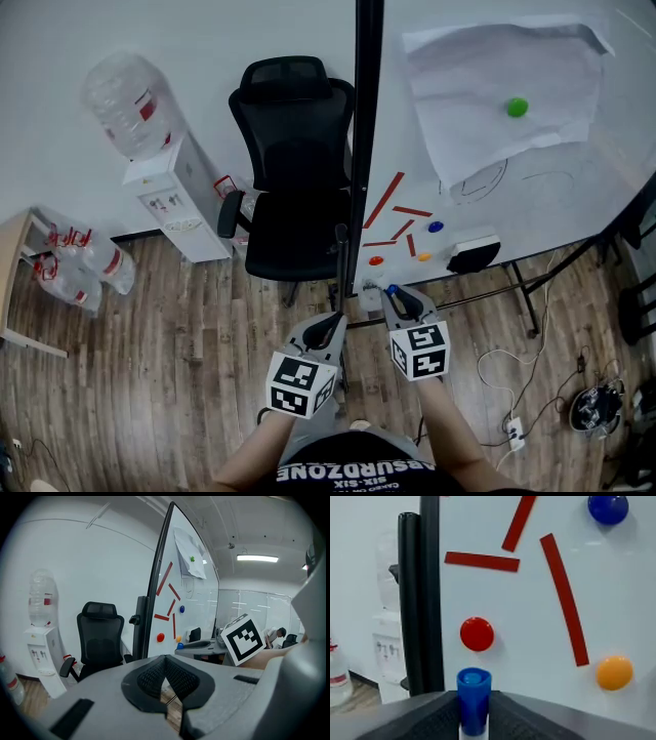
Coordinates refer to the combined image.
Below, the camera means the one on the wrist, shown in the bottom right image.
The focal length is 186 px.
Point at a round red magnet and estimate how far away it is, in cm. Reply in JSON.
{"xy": [476, 635], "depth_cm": 15.3}
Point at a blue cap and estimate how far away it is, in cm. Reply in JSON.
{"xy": [473, 703], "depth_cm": 10.0}
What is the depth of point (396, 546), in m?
1.049
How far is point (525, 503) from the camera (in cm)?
13.2
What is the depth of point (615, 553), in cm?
11.4
